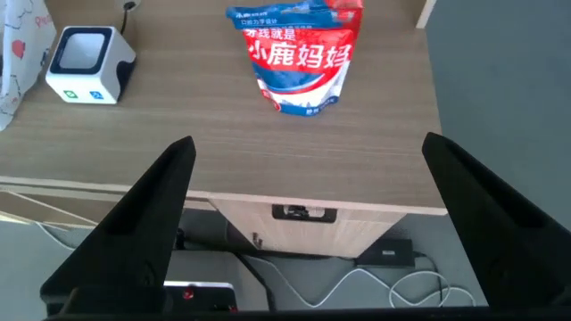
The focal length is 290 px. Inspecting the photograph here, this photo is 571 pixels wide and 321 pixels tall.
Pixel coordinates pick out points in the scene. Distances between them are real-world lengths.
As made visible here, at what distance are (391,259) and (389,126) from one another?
2.409 feet

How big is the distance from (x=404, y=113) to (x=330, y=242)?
0.410 metres

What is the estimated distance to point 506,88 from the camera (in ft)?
4.451

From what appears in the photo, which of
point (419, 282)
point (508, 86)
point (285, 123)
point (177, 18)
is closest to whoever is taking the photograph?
point (285, 123)

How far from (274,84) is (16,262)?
133.7 cm

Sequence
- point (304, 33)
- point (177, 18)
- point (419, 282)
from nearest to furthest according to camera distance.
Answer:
point (304, 33) → point (177, 18) → point (419, 282)

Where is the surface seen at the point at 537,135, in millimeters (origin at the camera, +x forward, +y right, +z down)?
(1238, 1085, -99)

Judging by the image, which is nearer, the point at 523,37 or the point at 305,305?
the point at 305,305

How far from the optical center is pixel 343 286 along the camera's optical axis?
102.1cm

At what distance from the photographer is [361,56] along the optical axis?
51.5 centimetres

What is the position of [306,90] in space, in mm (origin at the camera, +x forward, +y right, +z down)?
(419, 32, -99)

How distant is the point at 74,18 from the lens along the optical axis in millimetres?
598

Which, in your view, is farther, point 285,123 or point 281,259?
point 281,259

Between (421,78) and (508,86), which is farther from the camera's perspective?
(508,86)

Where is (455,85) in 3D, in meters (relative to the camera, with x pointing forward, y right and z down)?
(1.358, 0.801, -0.347)

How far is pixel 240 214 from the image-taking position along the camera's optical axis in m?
0.574

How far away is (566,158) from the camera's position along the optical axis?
3.886ft

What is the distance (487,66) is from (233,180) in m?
1.528

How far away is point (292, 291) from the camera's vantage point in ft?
3.356

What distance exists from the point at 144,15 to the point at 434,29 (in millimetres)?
1453

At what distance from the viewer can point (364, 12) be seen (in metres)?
0.565

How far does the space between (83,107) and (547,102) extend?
1751mm

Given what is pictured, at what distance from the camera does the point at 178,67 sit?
1.714 ft
